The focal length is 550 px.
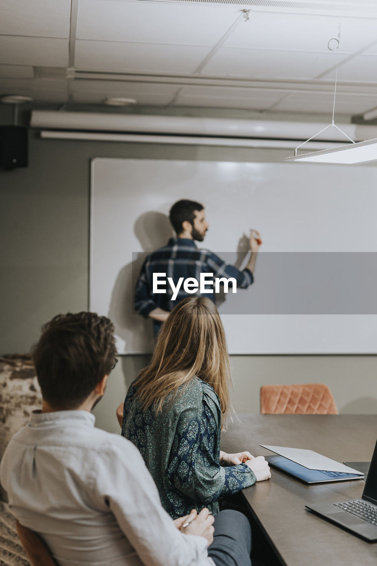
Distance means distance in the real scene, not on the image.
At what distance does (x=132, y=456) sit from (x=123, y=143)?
11.9 ft

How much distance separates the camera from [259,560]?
81.8 inches

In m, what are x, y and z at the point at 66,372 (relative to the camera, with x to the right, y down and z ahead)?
(-0.28, 0.20, 1.24)

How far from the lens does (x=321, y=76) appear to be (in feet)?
11.9

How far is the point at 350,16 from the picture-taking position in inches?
106

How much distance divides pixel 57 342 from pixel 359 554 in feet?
3.15

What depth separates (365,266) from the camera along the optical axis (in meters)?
4.79

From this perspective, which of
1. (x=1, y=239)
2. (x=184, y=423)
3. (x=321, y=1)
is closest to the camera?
(x=184, y=423)

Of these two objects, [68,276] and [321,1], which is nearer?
[321,1]

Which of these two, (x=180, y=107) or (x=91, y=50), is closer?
(x=91, y=50)

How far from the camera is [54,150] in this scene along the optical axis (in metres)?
4.39

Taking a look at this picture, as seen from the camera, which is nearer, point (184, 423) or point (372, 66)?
point (184, 423)

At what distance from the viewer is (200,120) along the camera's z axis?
14.4ft

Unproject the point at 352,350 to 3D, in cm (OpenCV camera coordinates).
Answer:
(144, 59, 479)

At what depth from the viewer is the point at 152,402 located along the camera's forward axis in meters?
1.86

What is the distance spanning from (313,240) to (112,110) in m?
2.01

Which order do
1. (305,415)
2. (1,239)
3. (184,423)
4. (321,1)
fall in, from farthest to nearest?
1. (1,239)
2. (305,415)
3. (321,1)
4. (184,423)

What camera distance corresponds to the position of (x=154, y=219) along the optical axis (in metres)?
4.50

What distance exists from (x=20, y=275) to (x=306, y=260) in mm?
2397

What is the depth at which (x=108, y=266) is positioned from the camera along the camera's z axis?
14.6ft

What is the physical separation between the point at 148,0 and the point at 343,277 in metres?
2.98

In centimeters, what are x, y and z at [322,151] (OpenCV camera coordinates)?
(58, -57, 236)

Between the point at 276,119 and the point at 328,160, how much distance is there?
2.19m
